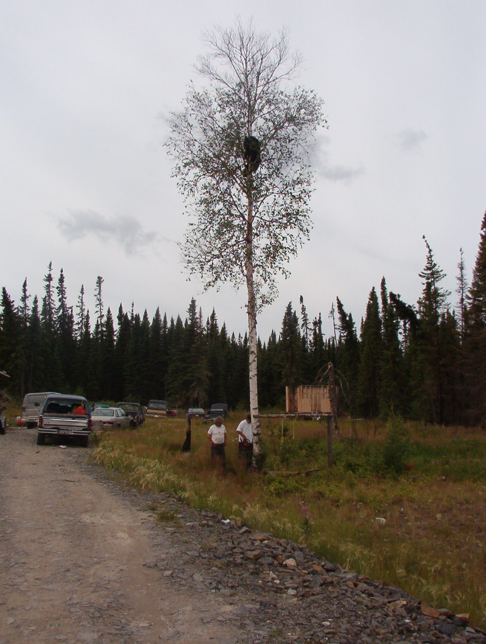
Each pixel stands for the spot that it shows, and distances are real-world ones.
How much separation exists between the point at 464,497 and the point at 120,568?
10.5m

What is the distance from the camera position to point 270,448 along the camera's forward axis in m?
17.6

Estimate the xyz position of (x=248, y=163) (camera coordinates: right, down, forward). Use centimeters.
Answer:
(18, -538, 1662)

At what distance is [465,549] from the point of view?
9.50 meters

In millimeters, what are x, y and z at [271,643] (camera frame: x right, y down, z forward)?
(244, 2775, 4246)

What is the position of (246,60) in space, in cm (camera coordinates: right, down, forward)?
(12, -906, 1702)

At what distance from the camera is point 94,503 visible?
9.38 meters

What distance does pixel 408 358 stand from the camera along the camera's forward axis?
6981 cm

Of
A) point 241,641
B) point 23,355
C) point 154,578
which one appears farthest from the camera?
point 23,355

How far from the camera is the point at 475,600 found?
5895 mm

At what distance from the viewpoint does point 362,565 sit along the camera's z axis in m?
6.37

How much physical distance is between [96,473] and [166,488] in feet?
10.8

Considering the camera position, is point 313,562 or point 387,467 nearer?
point 313,562

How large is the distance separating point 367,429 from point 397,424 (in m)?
4.93

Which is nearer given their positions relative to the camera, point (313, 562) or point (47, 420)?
point (313, 562)

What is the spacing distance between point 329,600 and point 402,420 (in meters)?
14.0

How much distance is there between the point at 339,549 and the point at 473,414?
37598 mm

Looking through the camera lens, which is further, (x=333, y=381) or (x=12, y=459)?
(x=333, y=381)

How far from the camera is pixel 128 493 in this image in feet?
34.1

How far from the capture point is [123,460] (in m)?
14.3

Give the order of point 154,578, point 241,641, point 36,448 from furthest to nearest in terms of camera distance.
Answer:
point 36,448 → point 154,578 → point 241,641

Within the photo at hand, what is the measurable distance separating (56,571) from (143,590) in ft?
3.78

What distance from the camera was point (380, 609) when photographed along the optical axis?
5066 mm
